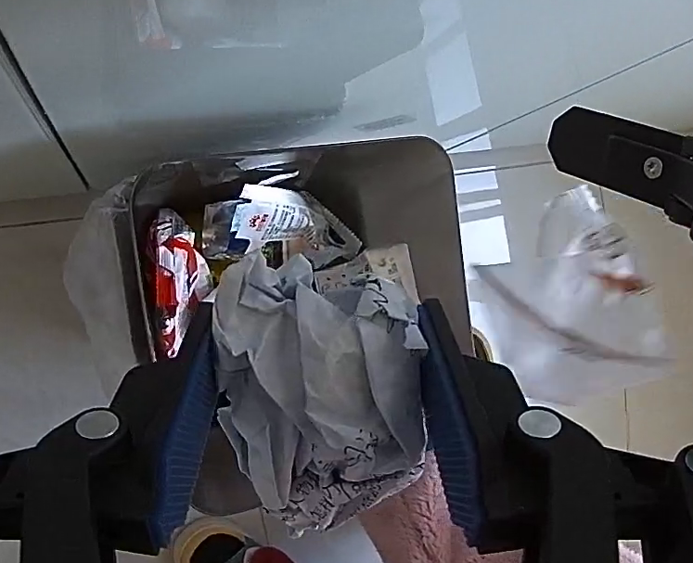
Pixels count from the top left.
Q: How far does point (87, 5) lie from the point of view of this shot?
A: approximately 15.0 centimetres
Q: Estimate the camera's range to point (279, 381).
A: approximately 10.8 centimetres
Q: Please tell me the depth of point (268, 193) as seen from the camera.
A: approximately 37.7 centimetres
